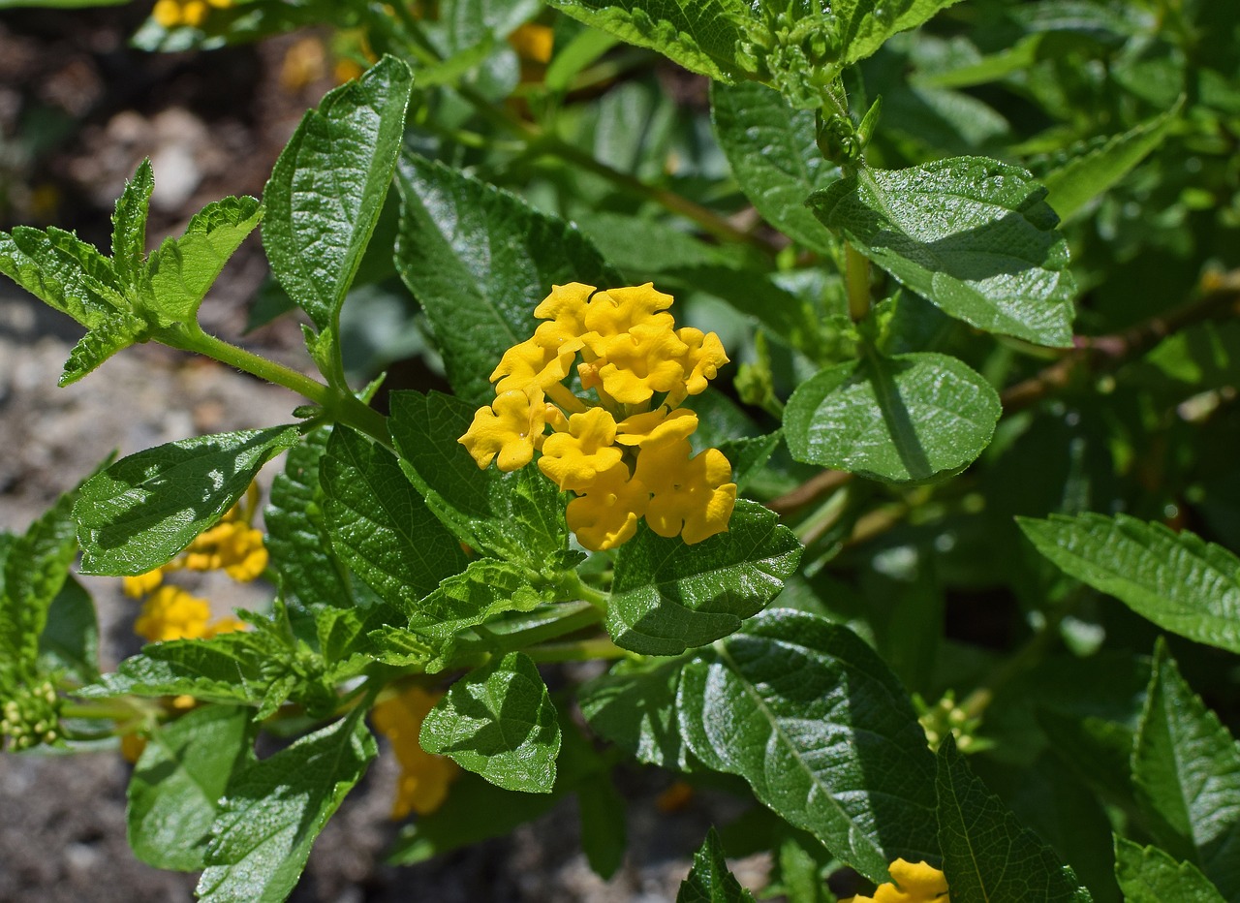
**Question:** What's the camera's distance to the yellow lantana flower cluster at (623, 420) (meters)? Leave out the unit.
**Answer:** 0.253

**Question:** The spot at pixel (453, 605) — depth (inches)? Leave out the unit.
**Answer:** 9.9

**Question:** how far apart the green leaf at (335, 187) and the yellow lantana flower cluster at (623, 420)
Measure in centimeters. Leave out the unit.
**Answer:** 6.0

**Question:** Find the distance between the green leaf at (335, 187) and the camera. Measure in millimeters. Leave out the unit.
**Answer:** 270

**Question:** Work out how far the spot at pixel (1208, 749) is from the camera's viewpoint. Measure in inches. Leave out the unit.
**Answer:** 11.2

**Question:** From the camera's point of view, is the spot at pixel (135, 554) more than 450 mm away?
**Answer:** nope

